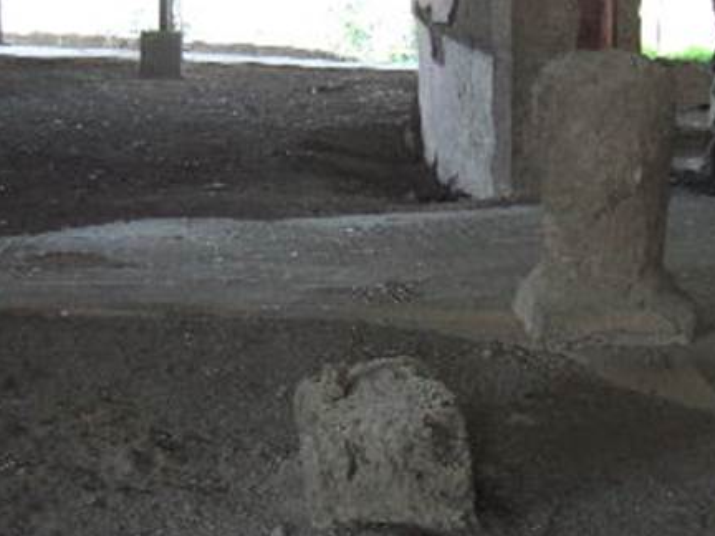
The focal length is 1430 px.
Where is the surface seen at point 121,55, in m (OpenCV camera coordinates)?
(-3.47, -3.13, 21.16)

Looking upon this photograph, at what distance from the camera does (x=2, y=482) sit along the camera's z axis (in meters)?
4.20

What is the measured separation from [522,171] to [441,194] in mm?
2318

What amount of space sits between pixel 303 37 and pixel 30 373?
29238 millimetres

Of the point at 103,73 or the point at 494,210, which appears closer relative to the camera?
the point at 494,210

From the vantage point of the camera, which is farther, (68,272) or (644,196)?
(68,272)

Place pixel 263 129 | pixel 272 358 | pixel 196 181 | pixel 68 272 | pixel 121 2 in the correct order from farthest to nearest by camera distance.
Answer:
pixel 121 2 > pixel 263 129 > pixel 196 181 > pixel 68 272 > pixel 272 358

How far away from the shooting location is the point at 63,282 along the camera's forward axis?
19.7 feet

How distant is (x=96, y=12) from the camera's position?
36085 mm

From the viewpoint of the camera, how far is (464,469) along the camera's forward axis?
13.0ft

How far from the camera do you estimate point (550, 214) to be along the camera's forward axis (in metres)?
5.30

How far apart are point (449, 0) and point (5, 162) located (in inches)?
147

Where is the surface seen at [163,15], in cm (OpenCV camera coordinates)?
(-249, -324, 1843)

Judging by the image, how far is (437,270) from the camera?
618cm

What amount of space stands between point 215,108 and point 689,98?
5117 millimetres

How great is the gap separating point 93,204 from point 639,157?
5.16 metres

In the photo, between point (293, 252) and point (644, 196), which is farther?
point (293, 252)

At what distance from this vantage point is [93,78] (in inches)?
698

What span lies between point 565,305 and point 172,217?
3827mm

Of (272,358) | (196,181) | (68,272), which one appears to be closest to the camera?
(272,358)

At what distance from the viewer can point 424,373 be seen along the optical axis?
4.14 metres

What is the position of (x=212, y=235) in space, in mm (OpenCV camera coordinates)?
(-710, -159, 7054)

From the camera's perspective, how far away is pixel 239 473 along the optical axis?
4.30m
